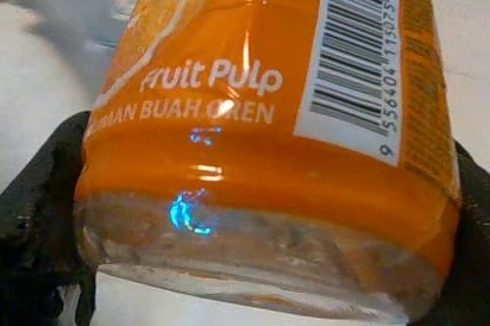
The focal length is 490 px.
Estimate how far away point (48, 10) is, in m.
0.41
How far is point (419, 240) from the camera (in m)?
0.06
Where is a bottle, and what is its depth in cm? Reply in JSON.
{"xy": [270, 165], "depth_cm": 5.7}
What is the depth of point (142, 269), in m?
0.07
